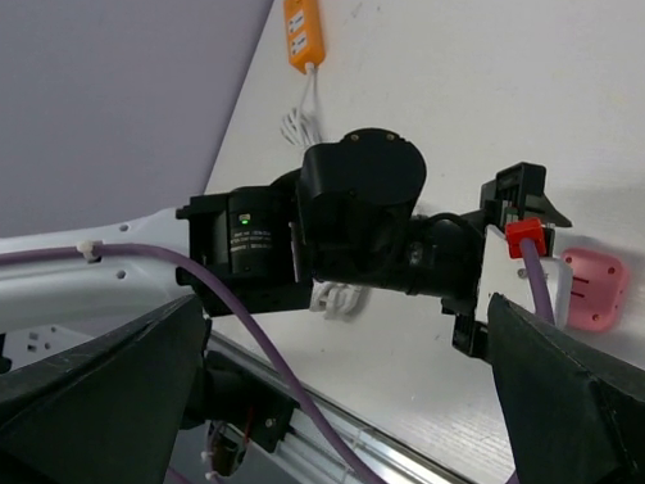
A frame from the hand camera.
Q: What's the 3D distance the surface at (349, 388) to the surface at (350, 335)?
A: Looks like 6.0 cm.
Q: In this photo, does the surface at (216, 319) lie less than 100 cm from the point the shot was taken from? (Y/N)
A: Y
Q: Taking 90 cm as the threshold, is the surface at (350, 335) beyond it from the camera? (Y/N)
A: N
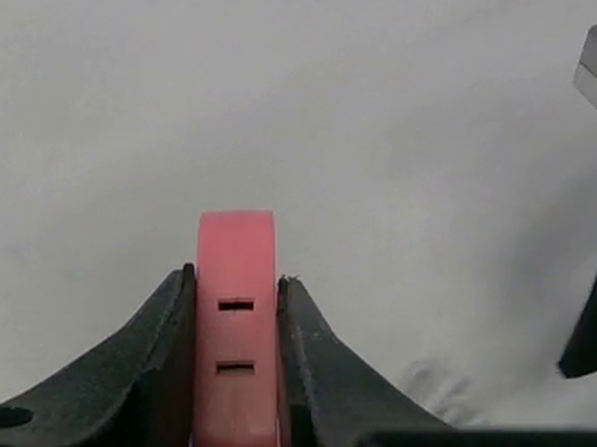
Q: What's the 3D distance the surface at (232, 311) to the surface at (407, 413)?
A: Looks like 6.0 cm.
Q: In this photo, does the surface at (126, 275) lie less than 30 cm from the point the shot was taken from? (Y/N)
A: N
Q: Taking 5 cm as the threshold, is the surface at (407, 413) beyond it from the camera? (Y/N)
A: Y
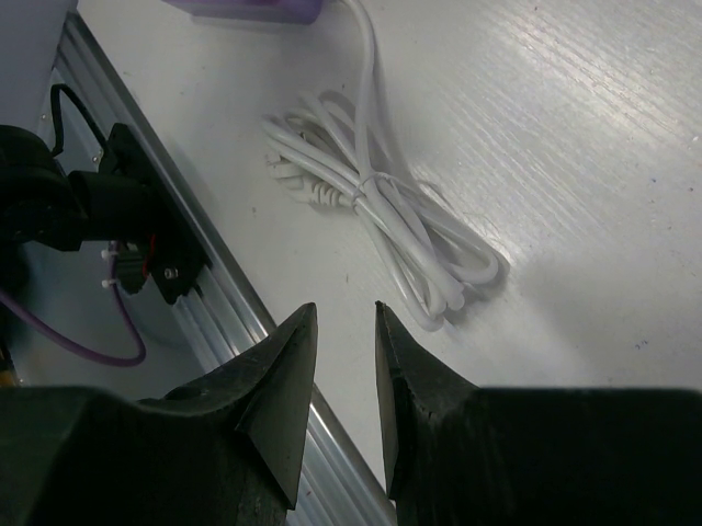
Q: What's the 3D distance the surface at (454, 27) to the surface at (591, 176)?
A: Looks like 11.1 cm.
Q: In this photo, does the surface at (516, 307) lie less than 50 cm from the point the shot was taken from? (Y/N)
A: Y
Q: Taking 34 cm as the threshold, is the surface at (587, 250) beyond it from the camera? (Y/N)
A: N
